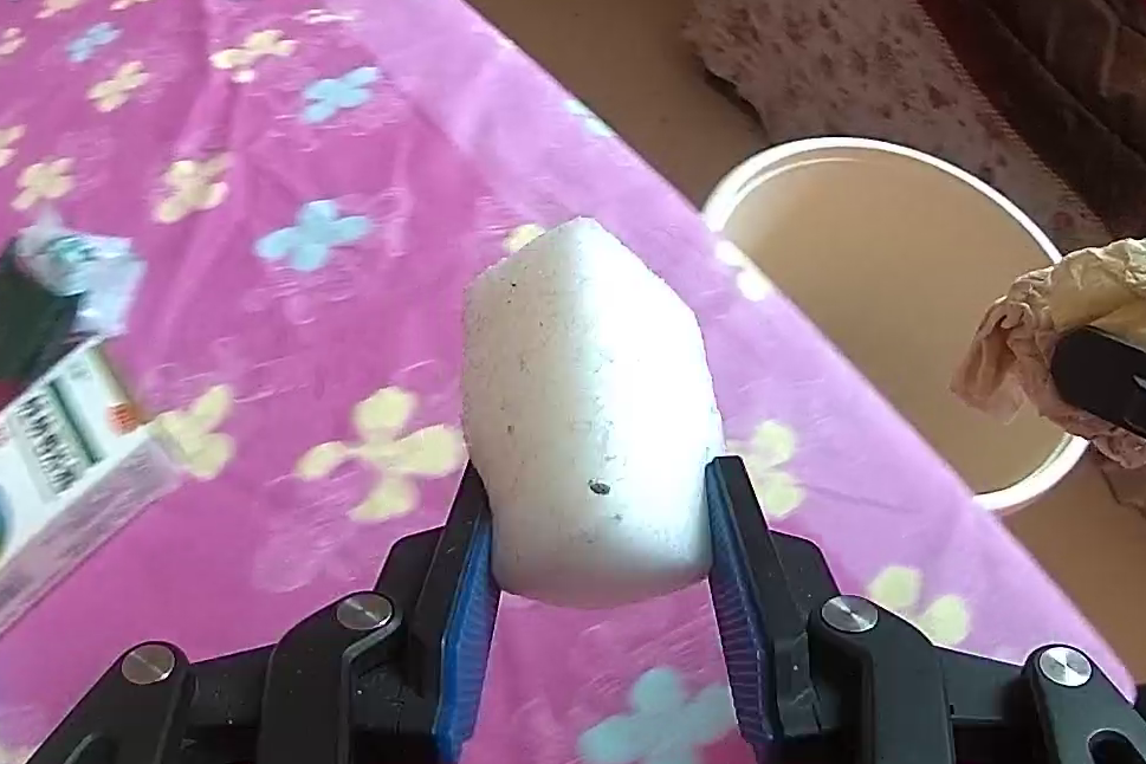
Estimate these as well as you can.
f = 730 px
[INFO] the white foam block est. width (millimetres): 41
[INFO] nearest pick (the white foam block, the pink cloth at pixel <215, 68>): white foam block
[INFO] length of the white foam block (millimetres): 60
